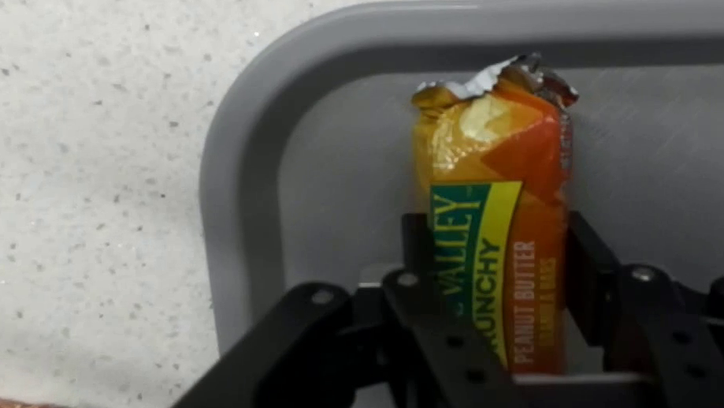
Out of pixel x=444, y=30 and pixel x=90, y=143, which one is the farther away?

Farther: pixel x=90, y=143

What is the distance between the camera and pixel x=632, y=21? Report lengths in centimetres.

That's 14.9 centimetres.

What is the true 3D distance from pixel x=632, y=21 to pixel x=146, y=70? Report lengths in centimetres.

Looks like 14.0 centimetres.

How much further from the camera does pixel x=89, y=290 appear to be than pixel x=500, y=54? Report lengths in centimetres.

Approximately 3.9 centimetres.

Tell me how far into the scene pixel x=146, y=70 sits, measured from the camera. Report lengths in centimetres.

Somewhere near 17.6 centimetres.

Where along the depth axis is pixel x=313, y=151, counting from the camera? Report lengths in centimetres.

18.0 centimetres from the camera.

